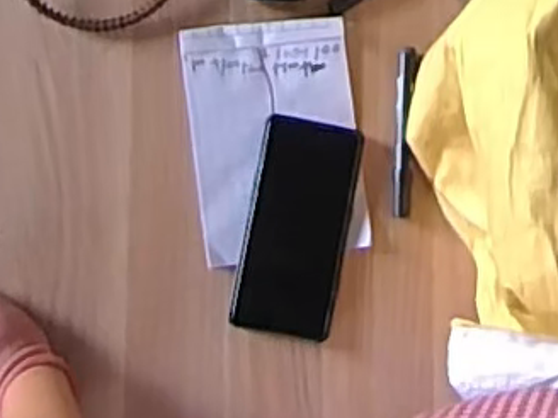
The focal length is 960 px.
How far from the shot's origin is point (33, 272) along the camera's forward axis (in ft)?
2.370

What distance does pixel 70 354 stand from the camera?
2.346 ft

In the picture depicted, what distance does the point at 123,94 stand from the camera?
738 millimetres

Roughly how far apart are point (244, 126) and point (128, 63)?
102 millimetres

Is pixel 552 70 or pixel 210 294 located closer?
pixel 552 70

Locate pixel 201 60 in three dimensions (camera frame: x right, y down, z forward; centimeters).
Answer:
(-5.9, -11.4, 73.9)

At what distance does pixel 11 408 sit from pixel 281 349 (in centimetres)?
20.0

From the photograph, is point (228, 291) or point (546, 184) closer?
point (546, 184)

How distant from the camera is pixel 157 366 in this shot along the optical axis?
2.354ft

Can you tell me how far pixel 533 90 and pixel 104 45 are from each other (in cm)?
34.5

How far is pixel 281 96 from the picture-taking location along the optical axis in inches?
29.16

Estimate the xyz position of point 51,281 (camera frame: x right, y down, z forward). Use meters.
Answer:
(-0.171, 0.054, 0.722)

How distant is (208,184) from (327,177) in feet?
0.300

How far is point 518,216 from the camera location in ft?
1.792

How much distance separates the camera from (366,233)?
73.4 centimetres

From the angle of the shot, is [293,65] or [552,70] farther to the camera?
[293,65]

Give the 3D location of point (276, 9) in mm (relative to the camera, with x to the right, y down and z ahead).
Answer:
(-2, -156, 752)

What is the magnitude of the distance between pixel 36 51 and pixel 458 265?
363 millimetres

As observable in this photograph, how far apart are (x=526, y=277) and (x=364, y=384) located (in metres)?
0.225

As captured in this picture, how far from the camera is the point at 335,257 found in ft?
2.400

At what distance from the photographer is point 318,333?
2.382 ft
